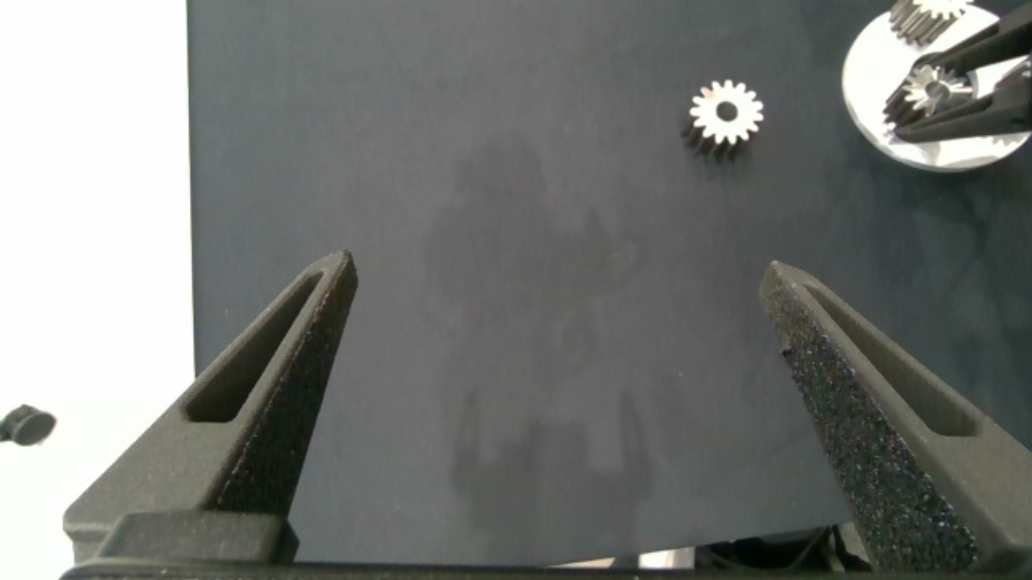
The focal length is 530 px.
If the gripper fingers can only open to 6.8 cm, is the gear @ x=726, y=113 too wide to fit between them?
no
With respect to the gear @ x=726, y=113, what is the relative position of the round silver plate @ x=879, y=58 along the camera's left/right, up/down and forward/back axes?
right: 12.6 cm, up: 4.9 cm and forward: 1.7 cm
